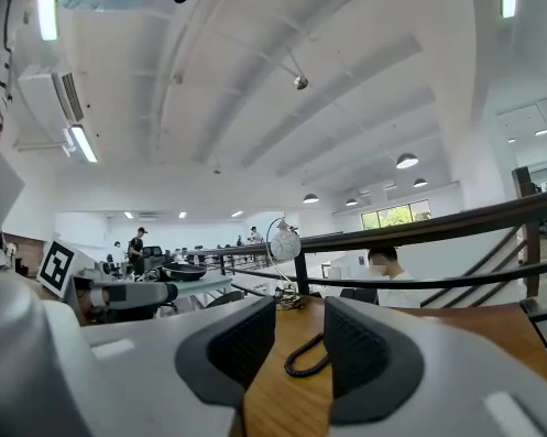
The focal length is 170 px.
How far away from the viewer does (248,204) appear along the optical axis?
18.801 feet

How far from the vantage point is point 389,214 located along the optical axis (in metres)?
6.330

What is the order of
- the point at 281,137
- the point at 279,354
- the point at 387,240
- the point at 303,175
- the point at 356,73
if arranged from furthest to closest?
the point at 303,175 > the point at 281,137 > the point at 356,73 > the point at 387,240 > the point at 279,354

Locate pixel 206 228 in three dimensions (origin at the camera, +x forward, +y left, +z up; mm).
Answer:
(5562, 2274, -334)

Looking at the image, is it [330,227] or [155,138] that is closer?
[155,138]

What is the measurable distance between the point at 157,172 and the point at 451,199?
406.11 inches

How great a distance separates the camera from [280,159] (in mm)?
5535

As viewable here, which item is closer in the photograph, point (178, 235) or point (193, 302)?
point (193, 302)

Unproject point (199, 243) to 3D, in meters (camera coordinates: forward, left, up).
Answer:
(5.384, 2.446, -0.830)

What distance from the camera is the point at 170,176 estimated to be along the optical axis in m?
4.705

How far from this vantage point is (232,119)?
3422mm

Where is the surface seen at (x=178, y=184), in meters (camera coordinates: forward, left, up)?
(4.812, 2.900, 1.022)

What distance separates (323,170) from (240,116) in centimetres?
376.0

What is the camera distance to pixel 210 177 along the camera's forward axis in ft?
17.337

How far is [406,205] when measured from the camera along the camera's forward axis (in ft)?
19.028

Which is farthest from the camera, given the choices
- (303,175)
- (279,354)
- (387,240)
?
(303,175)

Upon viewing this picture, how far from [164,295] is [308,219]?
21.585 ft

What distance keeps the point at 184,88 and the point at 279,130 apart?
8.368 feet

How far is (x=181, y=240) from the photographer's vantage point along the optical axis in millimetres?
5173

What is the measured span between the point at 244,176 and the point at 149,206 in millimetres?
3170

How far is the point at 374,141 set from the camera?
173.19 inches

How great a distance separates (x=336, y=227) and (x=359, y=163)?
2.840m

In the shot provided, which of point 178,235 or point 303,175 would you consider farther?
point 303,175
